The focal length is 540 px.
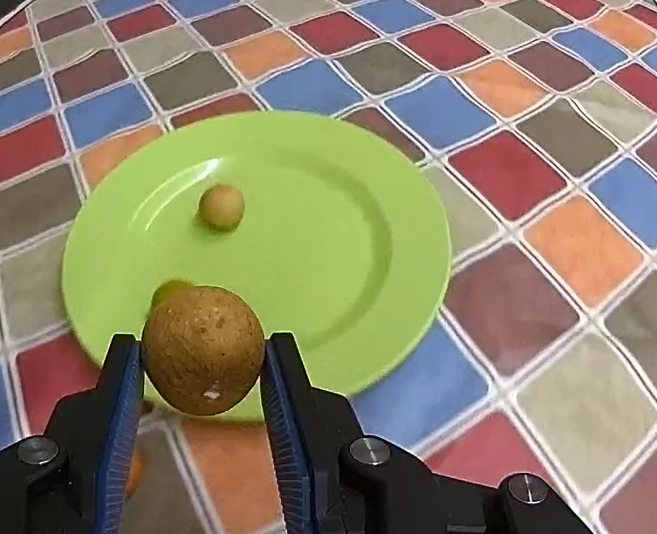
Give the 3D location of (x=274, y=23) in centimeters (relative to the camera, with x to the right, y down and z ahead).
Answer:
(-4.6, -23.8, 48.8)

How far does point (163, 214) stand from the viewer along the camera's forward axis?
324mm

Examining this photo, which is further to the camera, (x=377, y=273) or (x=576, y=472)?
(x=377, y=273)

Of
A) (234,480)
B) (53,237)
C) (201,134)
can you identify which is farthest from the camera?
(201,134)

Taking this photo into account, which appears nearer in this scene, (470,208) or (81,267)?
(81,267)

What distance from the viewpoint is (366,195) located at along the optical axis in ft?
1.07

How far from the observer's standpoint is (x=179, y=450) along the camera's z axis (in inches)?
9.44

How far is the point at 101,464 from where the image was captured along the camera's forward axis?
2.85 inches

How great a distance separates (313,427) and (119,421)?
32 millimetres

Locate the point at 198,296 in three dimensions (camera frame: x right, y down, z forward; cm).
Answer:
(-2.7, 0.6, 11.2)

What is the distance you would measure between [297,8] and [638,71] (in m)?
0.36

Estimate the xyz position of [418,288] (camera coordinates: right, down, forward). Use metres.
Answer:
(0.047, 0.012, 0.278)

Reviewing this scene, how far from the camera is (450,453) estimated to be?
0.795 ft

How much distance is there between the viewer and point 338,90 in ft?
1.36

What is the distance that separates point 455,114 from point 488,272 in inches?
5.81

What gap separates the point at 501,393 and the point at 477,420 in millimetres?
20

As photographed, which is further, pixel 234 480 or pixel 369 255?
pixel 369 255

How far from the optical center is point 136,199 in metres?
0.32

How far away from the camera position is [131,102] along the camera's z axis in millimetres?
411

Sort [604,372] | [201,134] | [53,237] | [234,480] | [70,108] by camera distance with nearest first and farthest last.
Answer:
1. [234,480]
2. [604,372]
3. [53,237]
4. [201,134]
5. [70,108]

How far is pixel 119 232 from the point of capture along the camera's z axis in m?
0.31

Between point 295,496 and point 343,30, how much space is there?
474 millimetres

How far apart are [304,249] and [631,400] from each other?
0.21 m
